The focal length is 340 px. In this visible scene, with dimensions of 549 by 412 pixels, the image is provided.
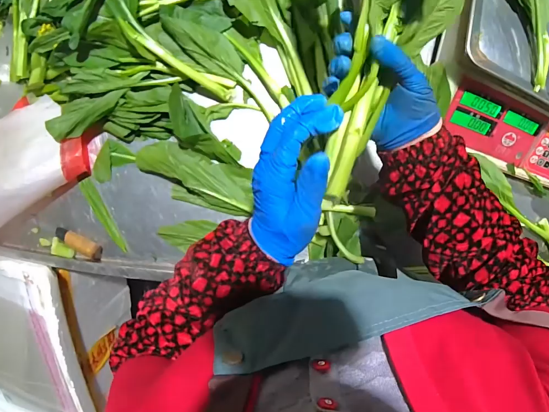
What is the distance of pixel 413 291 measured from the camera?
0.242 meters

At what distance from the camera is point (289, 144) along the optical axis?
26.9cm

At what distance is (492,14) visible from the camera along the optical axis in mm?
321

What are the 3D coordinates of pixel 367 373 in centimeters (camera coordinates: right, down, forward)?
(5.6, 11.0, 19.7)

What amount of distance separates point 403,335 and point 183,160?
0.335 metres

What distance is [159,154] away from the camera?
16.73 inches

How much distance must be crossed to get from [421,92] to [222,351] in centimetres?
25.9

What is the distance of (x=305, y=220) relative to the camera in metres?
0.274

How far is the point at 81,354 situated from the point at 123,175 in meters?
0.360

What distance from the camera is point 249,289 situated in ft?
1.012

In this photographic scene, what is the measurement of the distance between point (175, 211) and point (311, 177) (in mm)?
275

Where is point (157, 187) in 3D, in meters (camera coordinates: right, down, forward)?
(-0.169, -0.024, 0.469)

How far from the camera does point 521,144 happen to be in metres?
0.396

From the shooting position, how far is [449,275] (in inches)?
12.65

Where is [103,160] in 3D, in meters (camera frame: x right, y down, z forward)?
(-0.259, -0.063, 0.459)

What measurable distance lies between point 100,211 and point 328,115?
1.258ft

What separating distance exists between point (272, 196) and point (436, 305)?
15.3cm

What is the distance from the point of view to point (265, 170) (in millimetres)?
280
